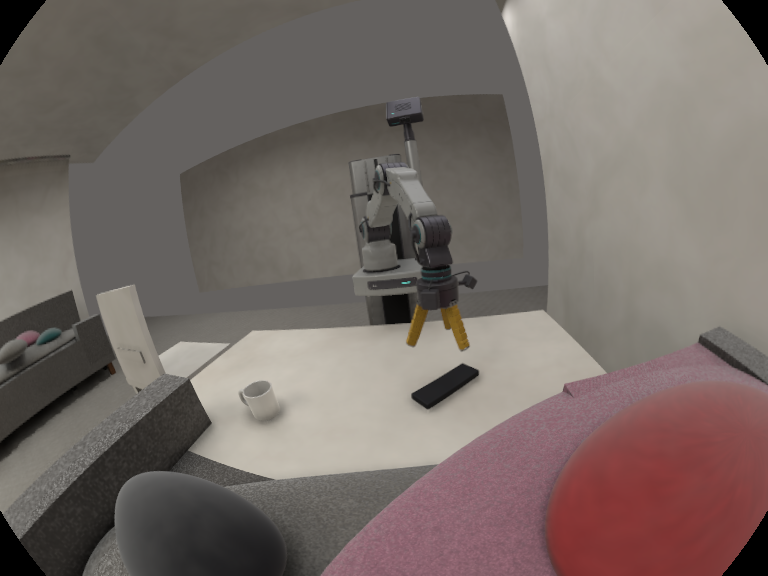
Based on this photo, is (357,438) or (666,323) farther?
(666,323)

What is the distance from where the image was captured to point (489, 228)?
4.036 meters

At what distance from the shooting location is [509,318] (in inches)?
36.26

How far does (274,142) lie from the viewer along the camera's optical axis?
13.414 ft

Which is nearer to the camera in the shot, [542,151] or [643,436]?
[643,436]

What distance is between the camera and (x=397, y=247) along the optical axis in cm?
120.2

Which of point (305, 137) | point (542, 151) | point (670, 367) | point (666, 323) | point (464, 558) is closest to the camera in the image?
point (464, 558)

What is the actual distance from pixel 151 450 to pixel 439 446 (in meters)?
0.593

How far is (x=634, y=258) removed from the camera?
687 millimetres

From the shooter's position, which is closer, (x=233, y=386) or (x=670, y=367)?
(x=670, y=367)

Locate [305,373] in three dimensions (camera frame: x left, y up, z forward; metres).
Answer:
(0.236, -0.257, 0.754)

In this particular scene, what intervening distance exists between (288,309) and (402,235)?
7.547 ft

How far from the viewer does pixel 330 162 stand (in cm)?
408.7

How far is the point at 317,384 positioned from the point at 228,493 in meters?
0.462

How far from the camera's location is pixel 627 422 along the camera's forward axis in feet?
0.606

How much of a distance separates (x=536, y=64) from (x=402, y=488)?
75.66 inches

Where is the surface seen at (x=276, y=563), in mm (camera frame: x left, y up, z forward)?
(110, -282, 152)

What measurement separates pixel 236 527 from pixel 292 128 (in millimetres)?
5119

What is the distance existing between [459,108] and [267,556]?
483.6 cm

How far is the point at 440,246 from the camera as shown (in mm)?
518

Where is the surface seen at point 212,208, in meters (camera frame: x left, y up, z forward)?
(3.571, 1.655, 4.610)

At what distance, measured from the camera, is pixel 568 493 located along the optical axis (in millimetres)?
150

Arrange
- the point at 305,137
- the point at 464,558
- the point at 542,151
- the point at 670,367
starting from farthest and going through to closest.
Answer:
the point at 305,137 → the point at 542,151 → the point at 670,367 → the point at 464,558
